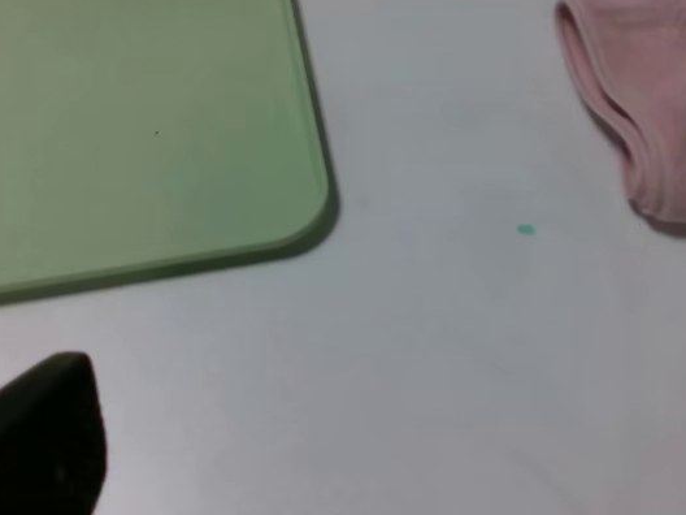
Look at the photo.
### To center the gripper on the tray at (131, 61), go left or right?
left

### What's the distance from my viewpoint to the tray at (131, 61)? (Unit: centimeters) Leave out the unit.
45.5

